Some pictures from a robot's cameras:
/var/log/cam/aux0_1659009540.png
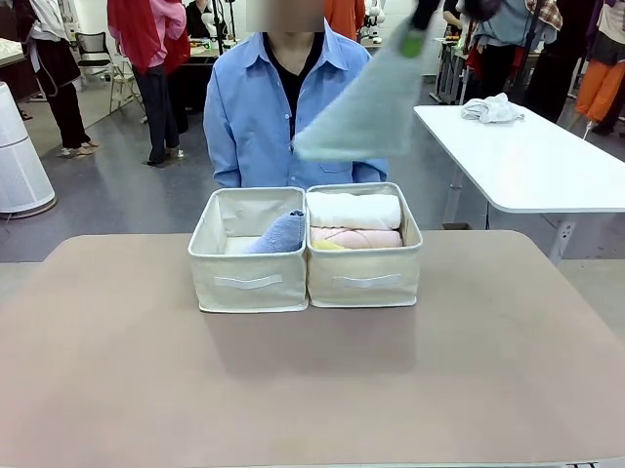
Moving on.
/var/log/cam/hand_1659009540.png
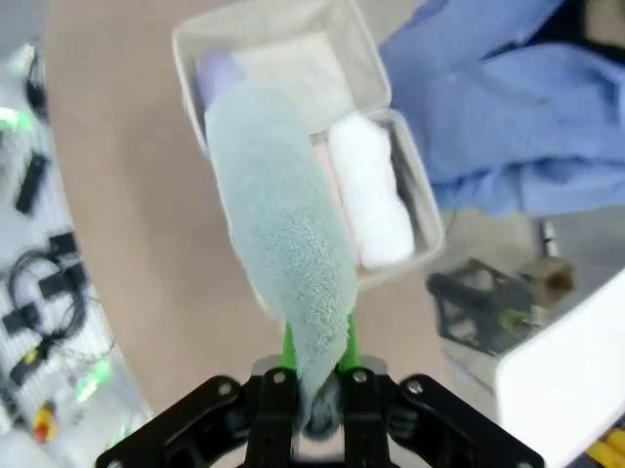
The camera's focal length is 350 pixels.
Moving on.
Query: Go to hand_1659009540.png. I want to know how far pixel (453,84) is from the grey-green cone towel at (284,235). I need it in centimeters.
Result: 55.5cm
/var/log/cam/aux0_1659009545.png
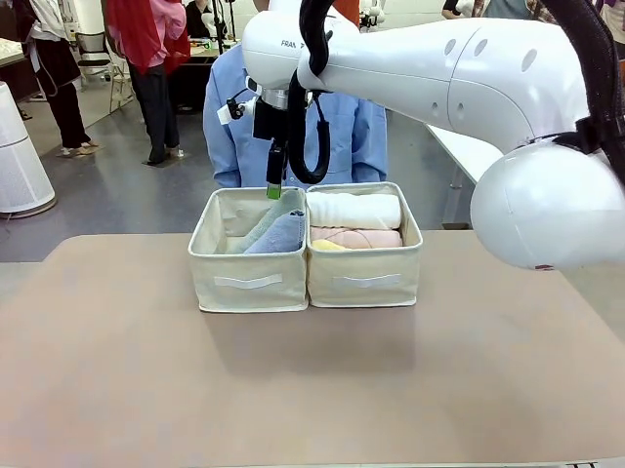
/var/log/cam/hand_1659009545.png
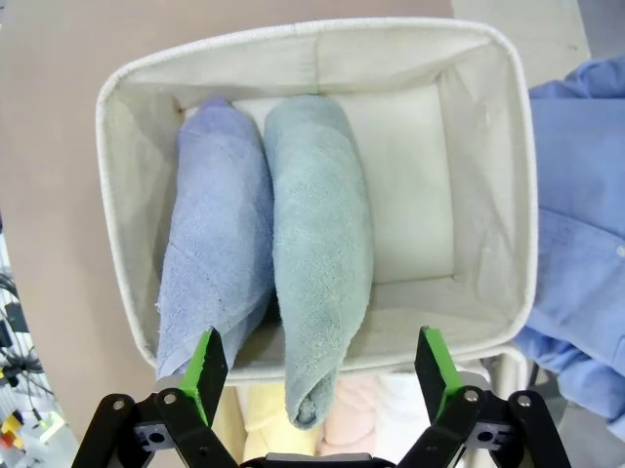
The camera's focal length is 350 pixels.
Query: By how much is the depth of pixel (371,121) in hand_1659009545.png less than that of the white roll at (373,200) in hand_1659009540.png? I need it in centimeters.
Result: 17.4cm
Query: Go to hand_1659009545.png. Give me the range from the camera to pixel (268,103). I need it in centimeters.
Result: 31.6cm
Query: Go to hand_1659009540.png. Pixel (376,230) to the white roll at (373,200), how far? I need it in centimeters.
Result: 4.3cm
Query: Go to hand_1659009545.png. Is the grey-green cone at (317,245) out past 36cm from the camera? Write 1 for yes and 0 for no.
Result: 0
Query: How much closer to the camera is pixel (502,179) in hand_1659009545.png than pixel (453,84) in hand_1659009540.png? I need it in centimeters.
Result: 31.1cm
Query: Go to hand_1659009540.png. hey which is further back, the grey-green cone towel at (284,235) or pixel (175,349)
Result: Pixel (175,349)
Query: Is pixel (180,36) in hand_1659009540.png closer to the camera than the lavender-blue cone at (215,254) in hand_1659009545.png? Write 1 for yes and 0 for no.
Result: 0
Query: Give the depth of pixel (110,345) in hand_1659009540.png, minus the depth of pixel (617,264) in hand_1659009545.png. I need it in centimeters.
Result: 46.3cm
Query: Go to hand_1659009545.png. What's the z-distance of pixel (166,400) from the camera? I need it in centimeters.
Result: 8.9cm
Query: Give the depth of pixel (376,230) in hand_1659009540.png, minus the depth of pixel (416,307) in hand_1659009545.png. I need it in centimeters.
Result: 20.3cm
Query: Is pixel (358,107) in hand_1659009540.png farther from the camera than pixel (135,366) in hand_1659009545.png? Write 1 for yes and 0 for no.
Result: 1
